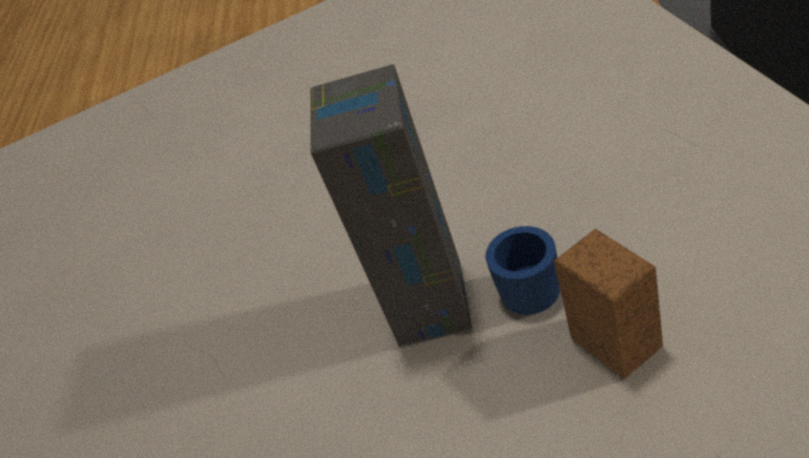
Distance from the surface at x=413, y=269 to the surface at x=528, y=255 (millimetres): 64 millimetres
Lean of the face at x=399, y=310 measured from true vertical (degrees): 0°
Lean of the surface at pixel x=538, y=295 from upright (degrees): 4°
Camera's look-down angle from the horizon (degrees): 43°
